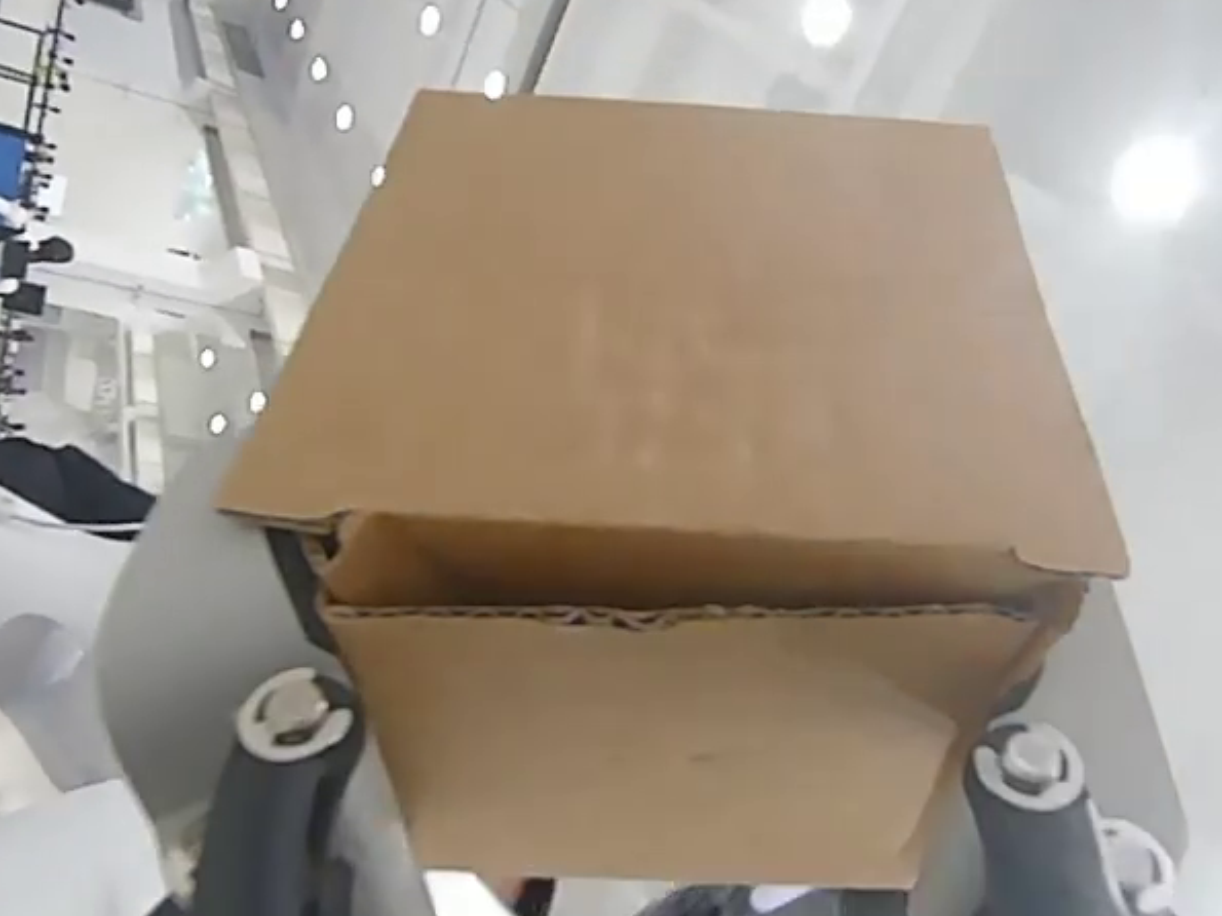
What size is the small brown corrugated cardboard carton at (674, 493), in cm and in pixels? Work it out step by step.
True size ≈ 8.5 cm
Opposite edges: (229, 474), (1114, 513)
Size in the image = √((1114 - 229)² + (513 - 474)²) = 886 px
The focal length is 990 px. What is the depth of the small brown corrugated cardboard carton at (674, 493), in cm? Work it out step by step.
Depth = focal length · true size / size in the image = 990 · 8.5 / 886 = 9.5 cm
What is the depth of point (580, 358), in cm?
10.2
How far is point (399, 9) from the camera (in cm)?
868.9
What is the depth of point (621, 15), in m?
8.102
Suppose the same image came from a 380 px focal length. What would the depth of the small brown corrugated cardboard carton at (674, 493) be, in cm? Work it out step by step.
Depth = focal length · true size / size in the image = 380 · 8.5 / 886 = 3.6 cm
